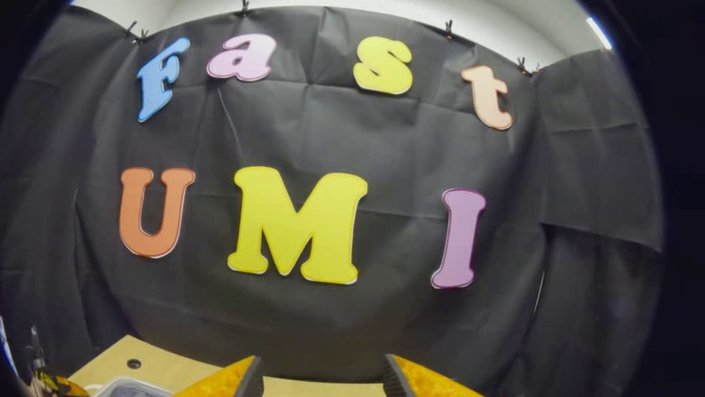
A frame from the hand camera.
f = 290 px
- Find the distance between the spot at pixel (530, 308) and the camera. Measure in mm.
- 826 mm.
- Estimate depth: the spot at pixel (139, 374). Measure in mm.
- 523 mm.
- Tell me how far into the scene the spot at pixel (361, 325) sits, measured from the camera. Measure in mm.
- 726 mm.
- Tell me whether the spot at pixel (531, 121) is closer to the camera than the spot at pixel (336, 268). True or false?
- False.
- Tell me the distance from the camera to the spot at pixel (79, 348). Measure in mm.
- 596 mm.
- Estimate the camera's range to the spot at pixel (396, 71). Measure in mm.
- 875 mm.
